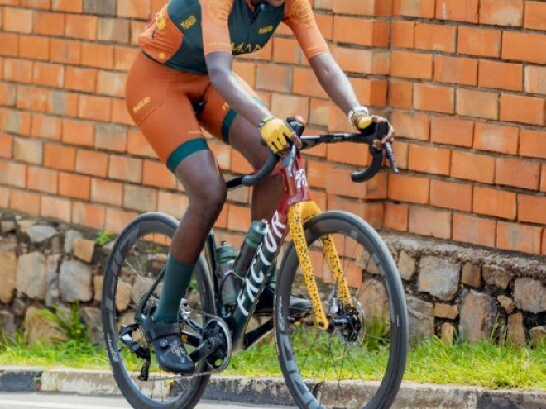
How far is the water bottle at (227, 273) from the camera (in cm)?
1232.8
